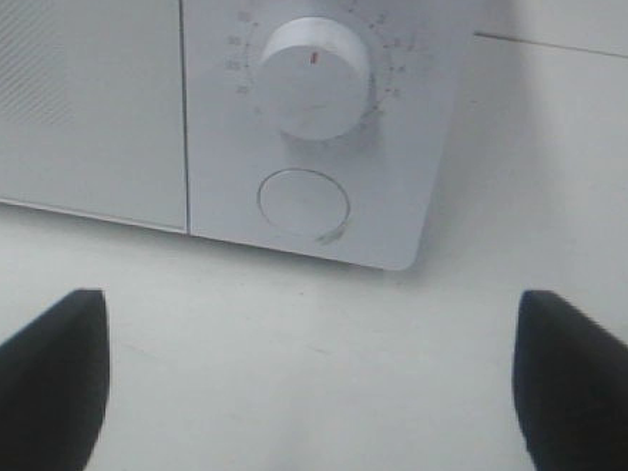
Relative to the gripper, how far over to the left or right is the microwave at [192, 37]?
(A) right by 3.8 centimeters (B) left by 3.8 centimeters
(B) left by 3.8 centimeters
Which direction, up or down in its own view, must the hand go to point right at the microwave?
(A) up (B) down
(A) up
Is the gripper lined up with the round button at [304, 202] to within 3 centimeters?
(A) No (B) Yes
(A) No
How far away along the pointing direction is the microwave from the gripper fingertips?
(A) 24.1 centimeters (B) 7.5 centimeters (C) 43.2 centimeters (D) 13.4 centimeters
(D) 13.4 centimeters
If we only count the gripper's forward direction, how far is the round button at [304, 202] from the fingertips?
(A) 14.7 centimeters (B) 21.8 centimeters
(A) 14.7 centimeters
